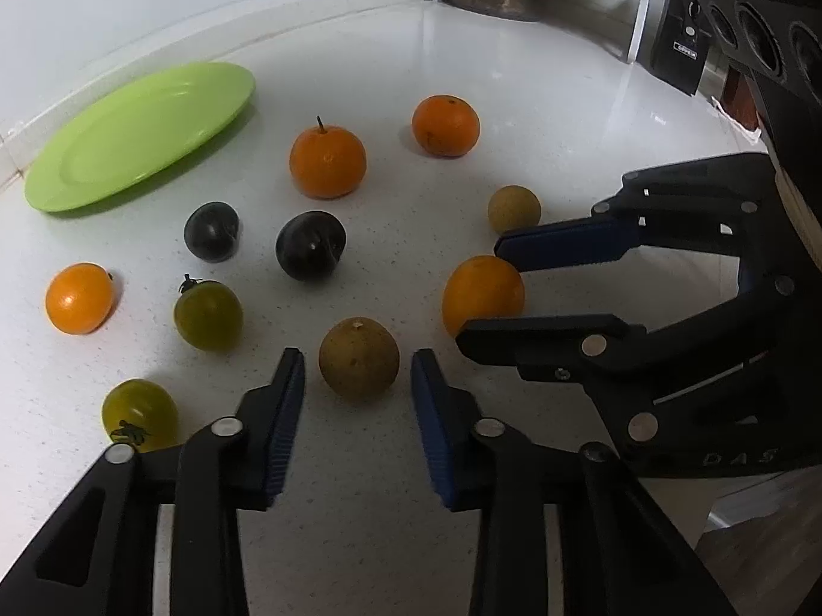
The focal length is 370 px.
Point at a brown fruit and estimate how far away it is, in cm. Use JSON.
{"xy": [359, 358], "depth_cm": 11.1}
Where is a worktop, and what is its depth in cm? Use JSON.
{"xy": [541, 54], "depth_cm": 37.1}
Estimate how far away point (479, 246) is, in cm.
17.1
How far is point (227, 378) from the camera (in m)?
0.133
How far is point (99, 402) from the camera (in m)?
0.124
